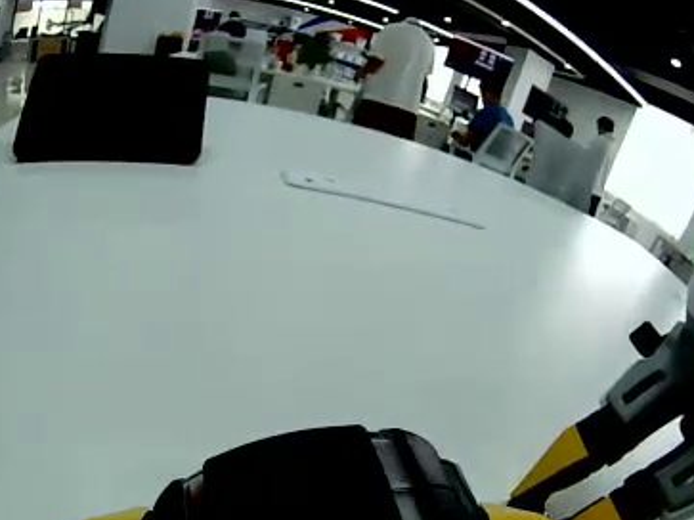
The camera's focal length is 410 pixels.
The depth gap between the surface at x=83, y=222 and the farther surface at x=662, y=173 is 4386 millimetres.
Comparing the surface at x=268, y=151 and the surface at x=408, y=266, the more distant object is the surface at x=268, y=151.
Measured point to point, the surface at x=83, y=222 and the surface at x=383, y=442 are 285 millimetres apart.
The distance separating the surface at x=446, y=400 and the surface at x=268, y=151 is roughly 418 millimetres.
Out of the surface at x=383, y=442 and the surface at x=446, y=400, the one further from the camera is the surface at x=446, y=400.
The surface at x=662, y=173 lies at a distance from the surface at x=408, y=266 of about 6503 millimetres.
The camera sees the surface at x=551, y=431 at a depth of 220 millimetres.
